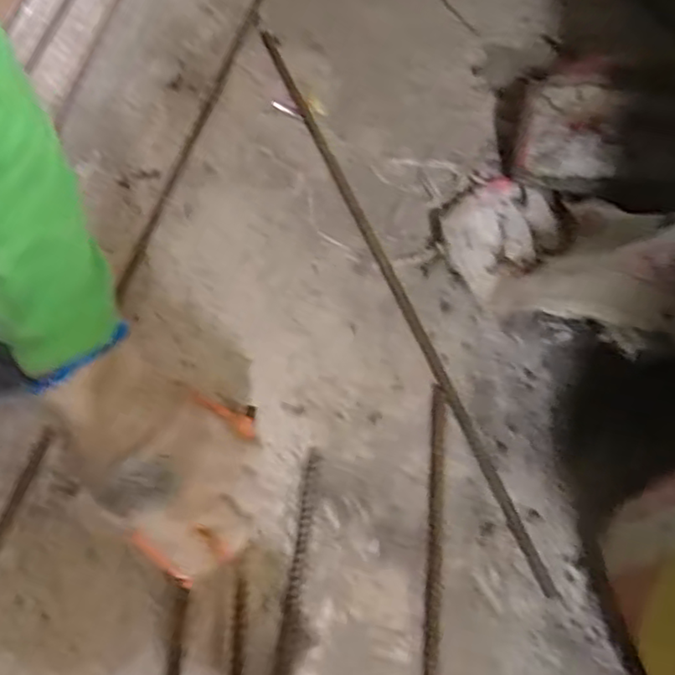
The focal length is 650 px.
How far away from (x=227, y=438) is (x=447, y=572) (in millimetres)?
216

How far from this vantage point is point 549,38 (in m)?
0.841

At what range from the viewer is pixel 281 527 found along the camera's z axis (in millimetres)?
520

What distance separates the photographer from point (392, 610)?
0.493m

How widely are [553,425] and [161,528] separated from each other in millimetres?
352

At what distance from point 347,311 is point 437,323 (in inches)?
3.35

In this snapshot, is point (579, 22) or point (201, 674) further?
point (579, 22)

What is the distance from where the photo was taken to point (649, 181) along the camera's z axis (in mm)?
655

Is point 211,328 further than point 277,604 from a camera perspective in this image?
Yes

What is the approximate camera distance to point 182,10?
0.803 metres

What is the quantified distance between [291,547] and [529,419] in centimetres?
23.3

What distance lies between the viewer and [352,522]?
1.711 ft

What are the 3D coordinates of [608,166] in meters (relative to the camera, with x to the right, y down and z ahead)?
(0.274, -0.173, 0.661)

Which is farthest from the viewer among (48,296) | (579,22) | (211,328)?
(579,22)

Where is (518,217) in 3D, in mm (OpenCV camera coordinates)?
(187, -124, 672)

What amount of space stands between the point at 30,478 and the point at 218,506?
0.205m

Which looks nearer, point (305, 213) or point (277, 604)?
point (277, 604)

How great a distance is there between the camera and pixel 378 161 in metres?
0.697

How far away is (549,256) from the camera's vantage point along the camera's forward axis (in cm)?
65.4

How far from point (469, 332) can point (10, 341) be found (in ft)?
1.283

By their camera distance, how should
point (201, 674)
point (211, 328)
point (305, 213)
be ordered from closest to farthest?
point (201, 674), point (211, 328), point (305, 213)

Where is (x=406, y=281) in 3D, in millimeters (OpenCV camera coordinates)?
(66, -54, 627)

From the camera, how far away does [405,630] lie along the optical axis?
0.489m
